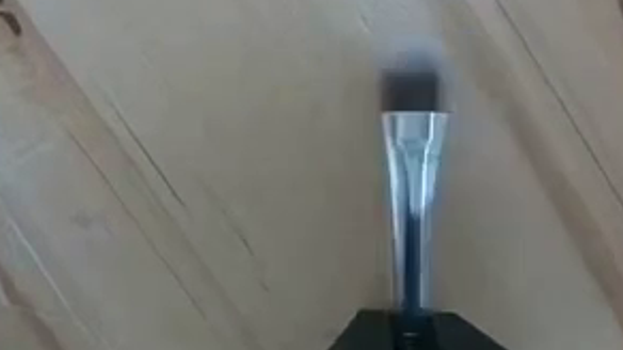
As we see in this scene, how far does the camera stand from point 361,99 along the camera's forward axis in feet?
0.344

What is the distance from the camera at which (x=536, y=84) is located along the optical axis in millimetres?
104

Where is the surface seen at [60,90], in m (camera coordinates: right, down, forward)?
(-0.037, -0.012, 0.106)

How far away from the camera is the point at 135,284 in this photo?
0.357 feet

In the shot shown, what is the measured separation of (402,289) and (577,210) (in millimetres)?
30

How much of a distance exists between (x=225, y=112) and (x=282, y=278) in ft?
0.088

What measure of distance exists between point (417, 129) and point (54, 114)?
5.4cm

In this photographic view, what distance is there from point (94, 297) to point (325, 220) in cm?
3.8

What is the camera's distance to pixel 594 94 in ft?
0.340

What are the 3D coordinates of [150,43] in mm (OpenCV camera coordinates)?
(-24, -19, 105)

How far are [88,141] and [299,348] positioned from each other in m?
0.046

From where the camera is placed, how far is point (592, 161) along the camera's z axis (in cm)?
10.5

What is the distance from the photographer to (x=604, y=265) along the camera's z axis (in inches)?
4.17

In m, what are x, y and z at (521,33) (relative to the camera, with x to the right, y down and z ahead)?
(0.031, -0.021, 0.103)

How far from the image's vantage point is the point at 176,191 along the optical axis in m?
0.107

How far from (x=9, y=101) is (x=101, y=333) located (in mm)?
38

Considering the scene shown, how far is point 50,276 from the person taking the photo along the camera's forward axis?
4.30 inches

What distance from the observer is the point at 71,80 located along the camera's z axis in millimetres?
106
